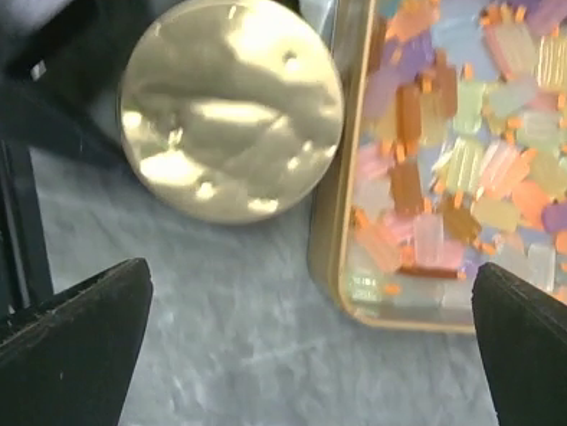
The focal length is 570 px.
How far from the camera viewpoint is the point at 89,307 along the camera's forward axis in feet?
0.384

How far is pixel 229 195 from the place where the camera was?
211 mm

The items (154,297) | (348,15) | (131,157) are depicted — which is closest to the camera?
(131,157)

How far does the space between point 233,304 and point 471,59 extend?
0.172m

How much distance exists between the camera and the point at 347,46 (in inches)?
9.82

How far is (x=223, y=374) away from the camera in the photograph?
0.936ft

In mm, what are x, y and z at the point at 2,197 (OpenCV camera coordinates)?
(-125, -7, 262)

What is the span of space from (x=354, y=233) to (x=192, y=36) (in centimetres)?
12.2

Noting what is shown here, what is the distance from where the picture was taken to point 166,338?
0.916 ft

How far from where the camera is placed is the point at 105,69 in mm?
263

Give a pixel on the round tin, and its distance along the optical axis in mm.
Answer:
[233, 105], 207 mm

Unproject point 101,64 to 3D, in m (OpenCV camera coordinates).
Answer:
(-0.082, -0.068, 0.263)

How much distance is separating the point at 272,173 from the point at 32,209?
0.122 meters

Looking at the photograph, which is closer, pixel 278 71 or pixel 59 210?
pixel 278 71

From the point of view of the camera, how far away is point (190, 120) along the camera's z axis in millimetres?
205

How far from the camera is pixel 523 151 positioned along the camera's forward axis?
0.948 feet

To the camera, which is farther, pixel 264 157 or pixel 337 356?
pixel 337 356

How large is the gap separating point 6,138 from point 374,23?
0.535ft
